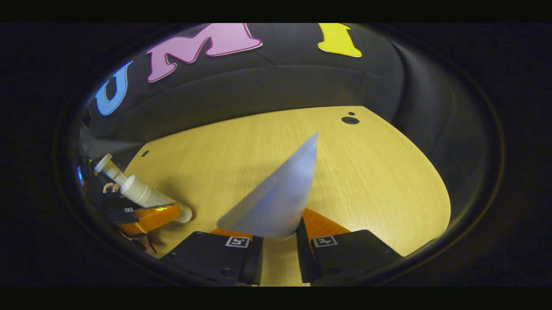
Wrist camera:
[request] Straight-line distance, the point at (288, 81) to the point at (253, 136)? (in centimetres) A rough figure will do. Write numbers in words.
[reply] twenty-four centimetres
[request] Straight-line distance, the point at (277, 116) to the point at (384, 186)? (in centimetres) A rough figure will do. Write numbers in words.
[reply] thirty-six centimetres
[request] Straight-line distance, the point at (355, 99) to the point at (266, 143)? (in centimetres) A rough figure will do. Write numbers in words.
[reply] forty-four centimetres
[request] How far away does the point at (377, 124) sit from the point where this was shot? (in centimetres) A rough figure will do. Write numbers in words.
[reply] twenty-nine centimetres
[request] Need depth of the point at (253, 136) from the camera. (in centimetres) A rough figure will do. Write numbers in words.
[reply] thirty-one centimetres
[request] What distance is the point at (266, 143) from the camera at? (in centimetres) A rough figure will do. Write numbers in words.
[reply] twenty-eight centimetres
